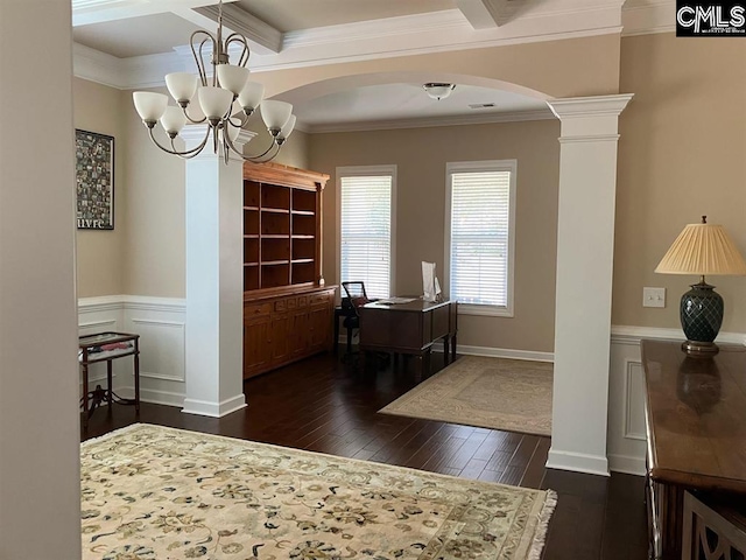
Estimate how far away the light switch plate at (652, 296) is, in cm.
373.8
